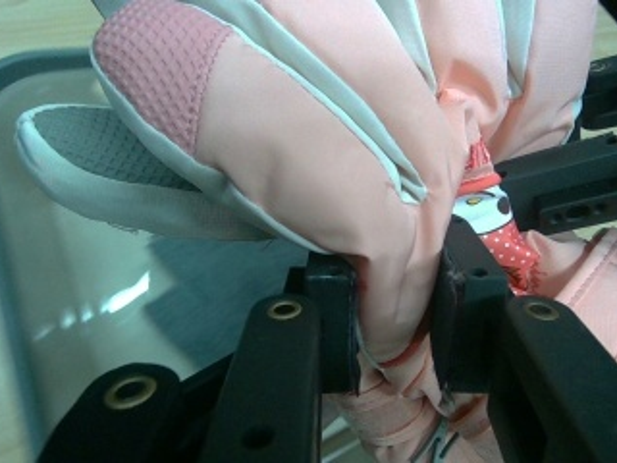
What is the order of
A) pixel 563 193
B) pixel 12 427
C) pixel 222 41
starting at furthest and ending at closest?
pixel 12 427, pixel 563 193, pixel 222 41

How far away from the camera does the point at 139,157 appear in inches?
3.37

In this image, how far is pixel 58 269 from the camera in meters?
0.256

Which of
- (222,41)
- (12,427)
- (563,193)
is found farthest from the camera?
(12,427)

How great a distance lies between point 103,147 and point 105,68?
20mm

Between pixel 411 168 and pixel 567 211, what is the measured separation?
54 millimetres

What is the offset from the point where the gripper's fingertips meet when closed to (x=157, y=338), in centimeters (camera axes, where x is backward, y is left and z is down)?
(-13.8, 10.7, 5.4)

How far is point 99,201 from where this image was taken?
8.8cm

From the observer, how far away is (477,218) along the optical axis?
0.090 metres

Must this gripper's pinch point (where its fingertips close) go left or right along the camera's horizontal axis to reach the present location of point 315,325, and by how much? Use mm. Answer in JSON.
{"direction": "left", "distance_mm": 20}

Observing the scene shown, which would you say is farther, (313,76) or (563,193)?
(563,193)

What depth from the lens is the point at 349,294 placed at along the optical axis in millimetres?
78

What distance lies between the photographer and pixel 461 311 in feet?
0.236

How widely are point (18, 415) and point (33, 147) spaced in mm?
204

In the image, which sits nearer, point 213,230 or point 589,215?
point 213,230

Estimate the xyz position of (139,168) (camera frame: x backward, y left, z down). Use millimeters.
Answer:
(-85, 33, -12)

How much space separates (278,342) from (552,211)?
75 millimetres

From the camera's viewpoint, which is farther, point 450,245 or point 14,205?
point 14,205

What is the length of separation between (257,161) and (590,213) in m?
0.091

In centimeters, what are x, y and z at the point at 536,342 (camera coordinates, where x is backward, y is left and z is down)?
(-5.8, -3.3, 1.6)

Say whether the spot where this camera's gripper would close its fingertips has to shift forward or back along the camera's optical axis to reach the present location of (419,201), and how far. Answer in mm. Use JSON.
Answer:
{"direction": "back", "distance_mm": 33}

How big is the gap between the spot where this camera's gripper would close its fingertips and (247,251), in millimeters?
174

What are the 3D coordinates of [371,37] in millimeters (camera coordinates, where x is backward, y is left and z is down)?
(-76, -12, -36)

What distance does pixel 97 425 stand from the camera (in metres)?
0.053

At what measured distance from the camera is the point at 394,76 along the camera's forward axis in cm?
7.8

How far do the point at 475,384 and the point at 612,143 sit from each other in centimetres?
8.4

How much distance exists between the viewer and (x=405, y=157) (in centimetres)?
7.8
